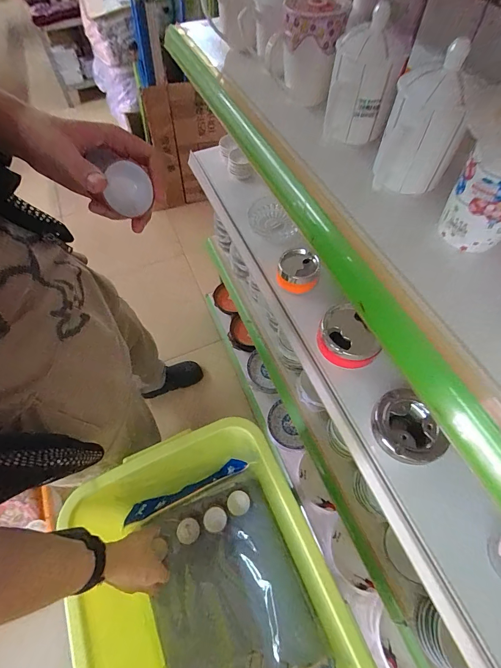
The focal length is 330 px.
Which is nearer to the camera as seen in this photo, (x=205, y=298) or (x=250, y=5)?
(x=250, y=5)

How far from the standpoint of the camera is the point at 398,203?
0.42 meters

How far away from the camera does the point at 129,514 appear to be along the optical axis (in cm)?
71.1

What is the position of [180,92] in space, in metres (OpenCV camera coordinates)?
(-0.357, -1.235, 1.668)

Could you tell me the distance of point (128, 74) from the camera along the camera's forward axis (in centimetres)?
173.6

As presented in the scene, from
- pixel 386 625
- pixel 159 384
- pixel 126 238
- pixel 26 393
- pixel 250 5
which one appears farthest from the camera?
pixel 126 238

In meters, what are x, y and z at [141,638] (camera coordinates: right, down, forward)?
(-0.210, 0.582, 0.624)

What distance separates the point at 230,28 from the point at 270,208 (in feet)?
1.10

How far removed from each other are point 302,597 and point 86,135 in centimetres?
84.7

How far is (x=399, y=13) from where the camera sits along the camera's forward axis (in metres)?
0.48

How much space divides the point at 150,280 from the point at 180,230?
1.105ft

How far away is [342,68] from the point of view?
0.40 metres

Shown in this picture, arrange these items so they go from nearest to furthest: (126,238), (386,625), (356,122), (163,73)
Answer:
(356,122) → (386,625) → (163,73) → (126,238)

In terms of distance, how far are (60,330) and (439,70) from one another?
49.4 centimetres

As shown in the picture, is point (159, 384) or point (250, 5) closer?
point (250, 5)

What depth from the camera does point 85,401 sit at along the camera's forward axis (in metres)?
0.47

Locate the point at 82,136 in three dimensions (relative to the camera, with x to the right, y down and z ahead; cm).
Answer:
(-15.9, -18.7, 30.8)

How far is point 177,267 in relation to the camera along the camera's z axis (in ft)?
5.88

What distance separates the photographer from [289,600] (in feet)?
2.15

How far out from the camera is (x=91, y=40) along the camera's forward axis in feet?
5.54

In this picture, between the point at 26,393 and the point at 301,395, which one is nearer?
the point at 26,393

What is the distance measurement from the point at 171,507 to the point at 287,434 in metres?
0.48

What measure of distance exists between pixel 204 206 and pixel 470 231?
1833mm
